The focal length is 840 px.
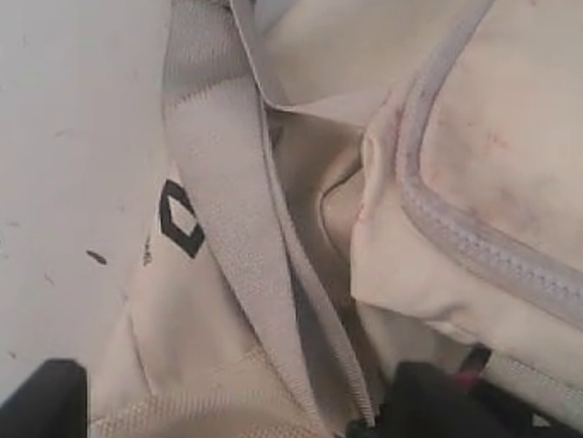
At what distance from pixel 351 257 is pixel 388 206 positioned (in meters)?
0.018

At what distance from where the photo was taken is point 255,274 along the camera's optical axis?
0.263 metres

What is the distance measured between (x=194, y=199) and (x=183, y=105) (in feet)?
0.117

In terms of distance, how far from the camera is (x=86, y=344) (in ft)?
1.002

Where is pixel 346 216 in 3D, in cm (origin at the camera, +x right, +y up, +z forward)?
(1.7, 0.1, 26.3)

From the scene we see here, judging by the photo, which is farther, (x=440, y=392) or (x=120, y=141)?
(x=120, y=141)

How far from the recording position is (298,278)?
0.260 meters

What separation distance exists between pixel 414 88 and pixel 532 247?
2.53 inches

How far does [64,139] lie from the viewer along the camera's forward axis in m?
0.322

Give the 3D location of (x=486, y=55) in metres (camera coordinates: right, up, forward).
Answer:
(0.057, 0.048, 0.252)

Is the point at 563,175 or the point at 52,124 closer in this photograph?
the point at 563,175

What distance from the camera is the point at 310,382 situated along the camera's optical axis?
256mm

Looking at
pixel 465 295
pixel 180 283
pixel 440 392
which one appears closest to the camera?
pixel 440 392

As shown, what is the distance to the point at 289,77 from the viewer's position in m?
0.339

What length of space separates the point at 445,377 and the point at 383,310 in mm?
132

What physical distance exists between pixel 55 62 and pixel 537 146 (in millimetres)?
192

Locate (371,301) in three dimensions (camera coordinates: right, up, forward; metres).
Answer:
(0.022, -0.022, 0.231)

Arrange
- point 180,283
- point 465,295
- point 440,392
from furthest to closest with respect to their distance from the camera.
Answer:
point 180,283 > point 465,295 > point 440,392

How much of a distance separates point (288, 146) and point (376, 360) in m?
0.078

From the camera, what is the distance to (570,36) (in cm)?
25.3

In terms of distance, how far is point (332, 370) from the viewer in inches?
10.36

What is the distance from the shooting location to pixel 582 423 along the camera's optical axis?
0.226m

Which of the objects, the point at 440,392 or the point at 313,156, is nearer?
the point at 440,392
